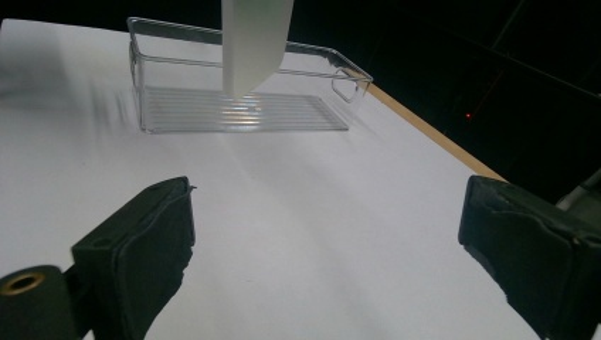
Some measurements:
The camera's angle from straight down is 55 degrees.
